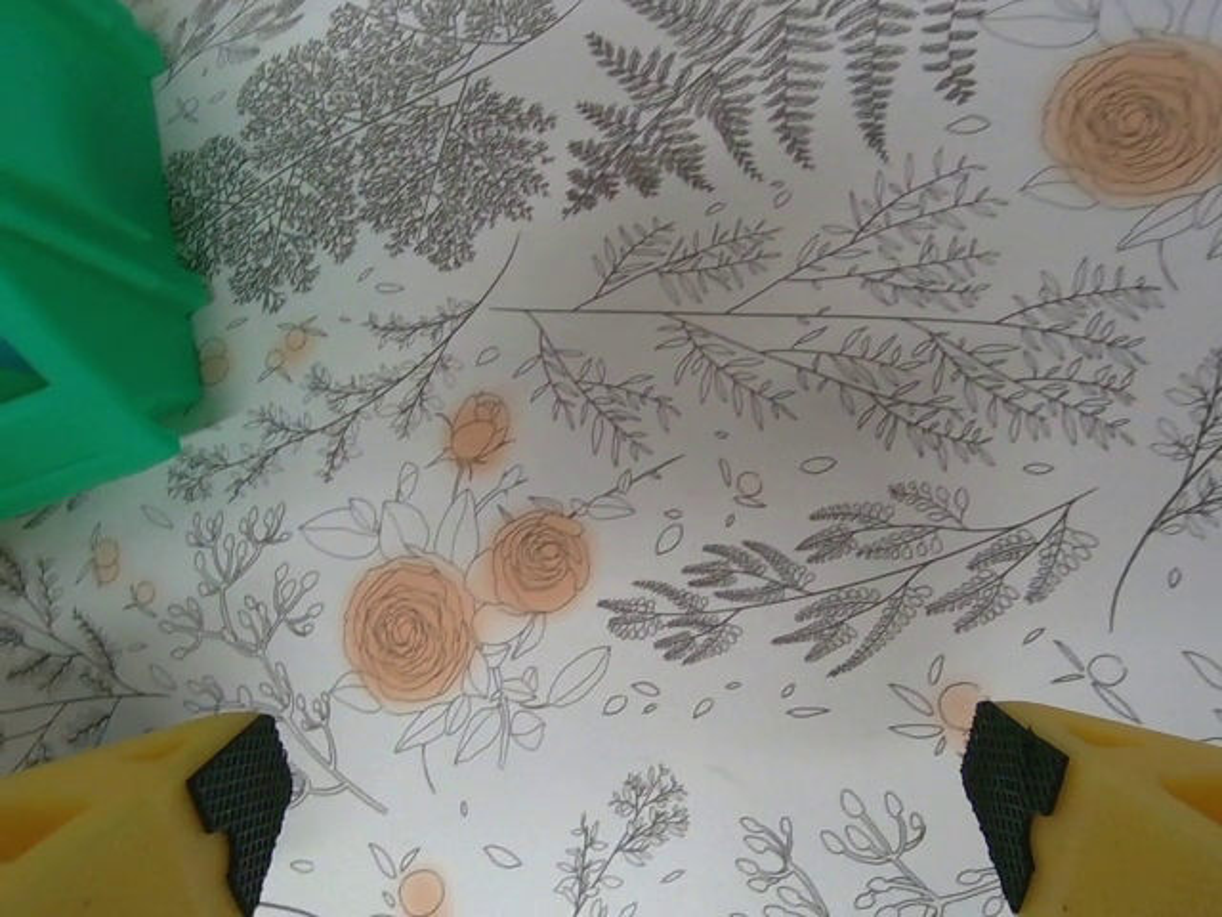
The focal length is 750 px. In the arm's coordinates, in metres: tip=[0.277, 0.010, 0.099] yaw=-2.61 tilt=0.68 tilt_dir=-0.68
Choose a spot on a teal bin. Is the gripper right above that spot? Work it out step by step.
Teal bin: pixel (77, 268)
Spot straight below the gripper: (722, 674)
Gap right in the image ≈ -0.150 m
Gap up in the image ≈ 0.101 m
Image right, in the arm's axes = (cos(yaw), sin(yaw)) = (cos(-2.61), sin(-2.61)) = (-0.862, -0.507)
Image up, in the arm's axes = (-sin(yaw), cos(yaw)) = (0.507, -0.862)
Move = gap right * image right + gap up * image up = -0.150 * (-0.862, -0.507) + 0.101 * (0.507, -0.862) = (0.181, -0.011) m
Target = tip + move = (0.277, 0.010) + (0.181, -0.011) = (0.458, -0.001) m
Length of the move = sqrt(0.181^2 + (-0.011)^2) = 0.181 m
Lined up (within 0.02 m)? 0.181 >= 0.02, so no
